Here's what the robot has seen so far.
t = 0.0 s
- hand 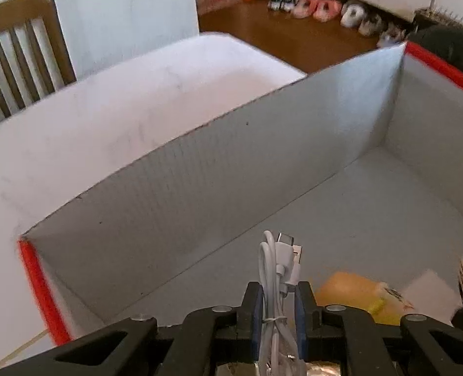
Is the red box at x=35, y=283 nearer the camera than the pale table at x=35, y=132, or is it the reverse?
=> I'd say the red box.
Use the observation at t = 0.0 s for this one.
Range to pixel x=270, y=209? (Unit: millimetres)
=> Estimated at 274 millimetres.
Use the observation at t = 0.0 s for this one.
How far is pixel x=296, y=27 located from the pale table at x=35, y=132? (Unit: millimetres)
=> About 2016 millimetres apart.
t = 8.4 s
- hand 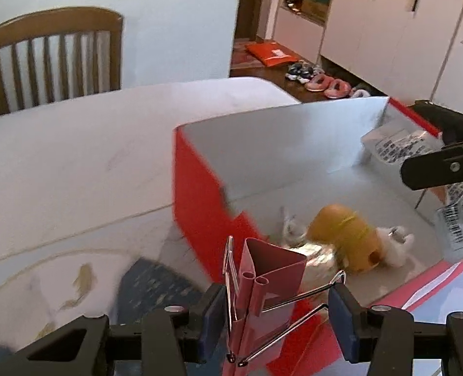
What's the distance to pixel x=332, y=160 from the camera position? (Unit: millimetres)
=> 456 millimetres from the camera.
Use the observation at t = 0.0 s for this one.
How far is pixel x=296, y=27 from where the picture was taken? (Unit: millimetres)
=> Maybe 2075 millimetres.
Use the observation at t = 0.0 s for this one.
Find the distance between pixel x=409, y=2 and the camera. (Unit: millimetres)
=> The depth is 1636 millimetres.
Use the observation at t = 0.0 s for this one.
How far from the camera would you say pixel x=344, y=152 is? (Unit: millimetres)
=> Estimated at 286 millimetres.
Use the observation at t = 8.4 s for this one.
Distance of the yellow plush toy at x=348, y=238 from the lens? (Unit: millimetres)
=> It's about 327 millimetres away.
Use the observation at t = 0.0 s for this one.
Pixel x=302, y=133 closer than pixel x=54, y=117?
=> Yes.
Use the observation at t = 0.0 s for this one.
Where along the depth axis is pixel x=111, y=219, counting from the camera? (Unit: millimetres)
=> Depth: 186 millimetres.
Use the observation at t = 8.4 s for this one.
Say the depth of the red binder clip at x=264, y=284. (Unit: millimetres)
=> Maybe 122 millimetres.
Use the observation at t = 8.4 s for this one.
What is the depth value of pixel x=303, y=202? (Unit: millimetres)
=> Close to 420 millimetres.
